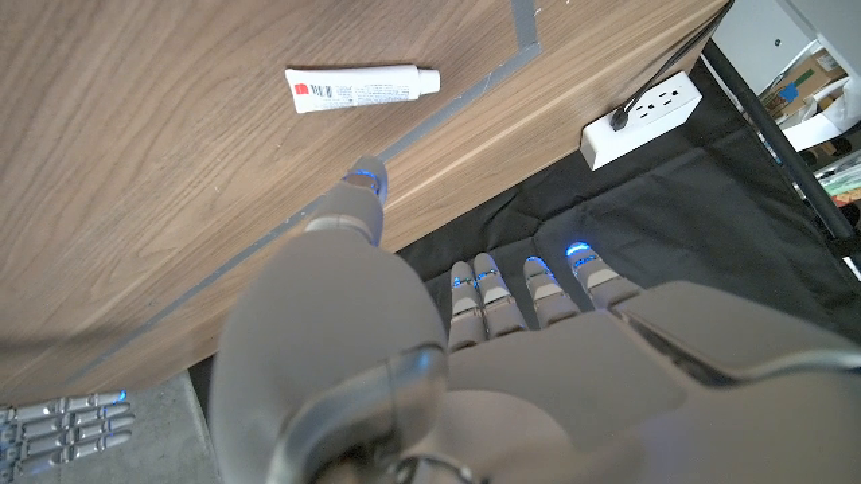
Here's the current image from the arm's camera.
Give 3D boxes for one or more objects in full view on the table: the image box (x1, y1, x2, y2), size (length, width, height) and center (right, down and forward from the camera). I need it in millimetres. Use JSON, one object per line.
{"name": "white tube", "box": [285, 65, 440, 113], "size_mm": [118, 23, 21], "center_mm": [-50, -119, 247]}

